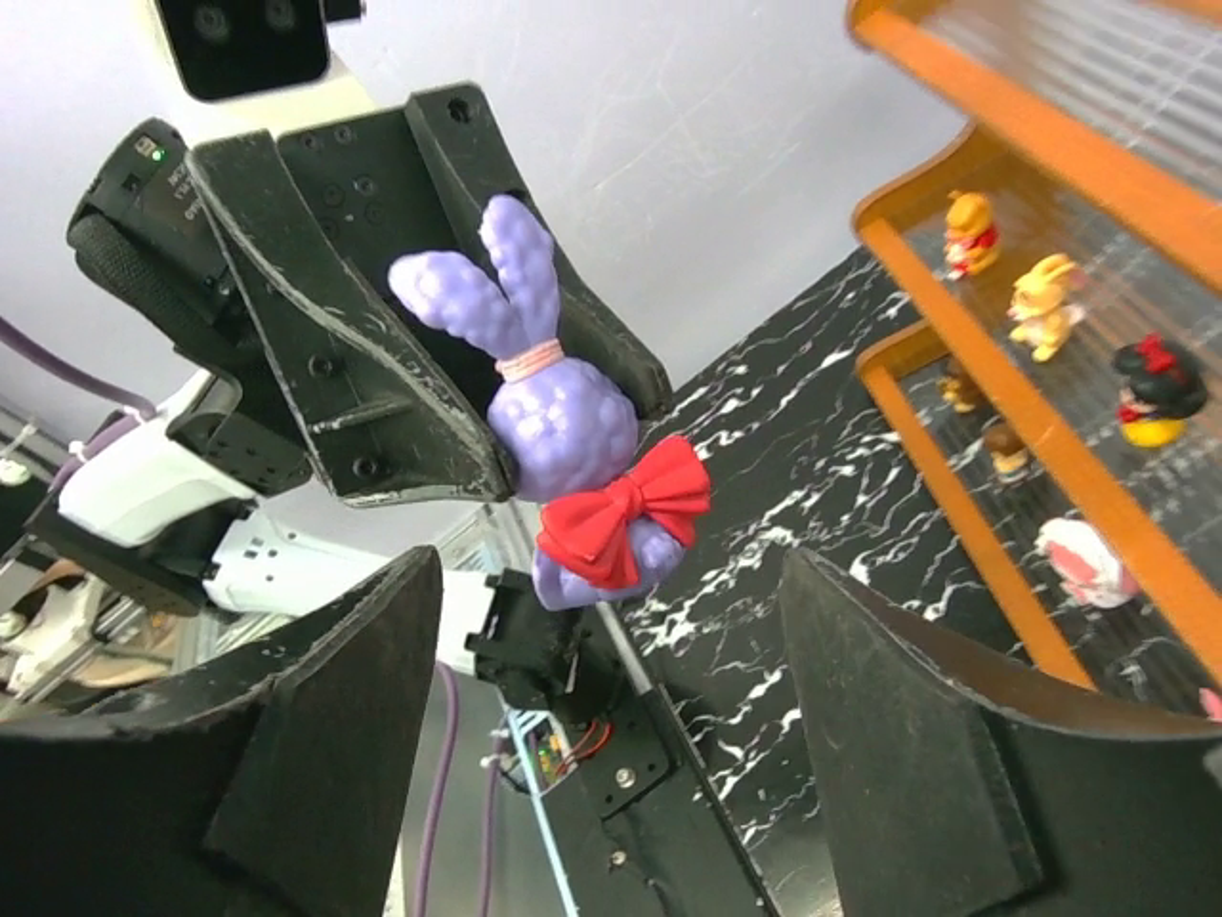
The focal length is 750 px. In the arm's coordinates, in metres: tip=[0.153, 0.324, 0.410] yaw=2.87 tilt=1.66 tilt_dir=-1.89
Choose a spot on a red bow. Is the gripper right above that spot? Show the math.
Red bow: pixel (613, 526)
Where the gripper would land: (609, 564)
Gap right in the picture ≈ 0.002 m
Gap up in the picture ≈ 0.009 m
Picture right, in the arm's axes = (cos(yaw), sin(yaw)) = (cos(2.87), sin(2.87)) = (-0.963, 0.268)
Picture up, in the arm's axes = (-sin(yaw), cos(yaw)) = (-0.268, -0.963)
Move = gap right * picture right + gap up * picture up = 0.002 * (-0.963, 0.268) + 0.009 * (-0.268, -0.963) = (-0.004, -0.008) m
New position = tip + move = (0.153, 0.324) + (-0.004, -0.008) = (0.149, 0.316) m
Distance to move = sqrt((-0.004)^2 + (-0.008)^2) = 0.009 m
Lined up (within 0.02 m)? 0.009 < 0.02, so yes
